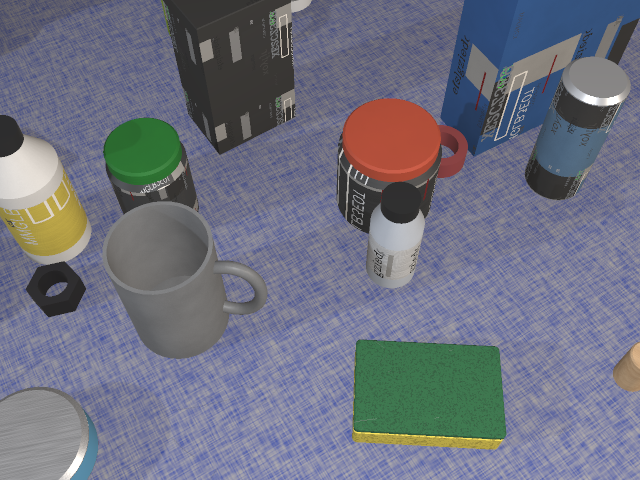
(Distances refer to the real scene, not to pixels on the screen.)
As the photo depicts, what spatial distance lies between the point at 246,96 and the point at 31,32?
29.7 cm

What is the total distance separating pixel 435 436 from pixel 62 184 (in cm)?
34.9

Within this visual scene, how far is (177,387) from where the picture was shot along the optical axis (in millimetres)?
574

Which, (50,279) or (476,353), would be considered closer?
(476,353)

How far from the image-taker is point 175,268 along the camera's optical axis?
61.2 cm

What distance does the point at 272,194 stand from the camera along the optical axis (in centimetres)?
67.5

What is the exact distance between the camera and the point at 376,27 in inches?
31.31

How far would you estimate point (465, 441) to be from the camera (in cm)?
53.3

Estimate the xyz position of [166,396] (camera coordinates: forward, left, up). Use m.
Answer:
(0.570, 0.121, -0.123)

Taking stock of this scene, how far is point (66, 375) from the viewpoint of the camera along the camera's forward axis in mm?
580

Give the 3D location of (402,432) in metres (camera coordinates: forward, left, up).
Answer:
(0.524, -0.060, -0.139)

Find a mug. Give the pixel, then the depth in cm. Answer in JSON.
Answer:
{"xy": [165, 261], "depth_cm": 59.9}

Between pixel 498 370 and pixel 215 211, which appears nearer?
pixel 498 370

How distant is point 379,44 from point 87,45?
1.031 feet

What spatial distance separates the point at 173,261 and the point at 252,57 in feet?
0.62

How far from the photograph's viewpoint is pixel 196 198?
2.122 feet

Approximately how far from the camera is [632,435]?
55.4 cm

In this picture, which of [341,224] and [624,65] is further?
[624,65]
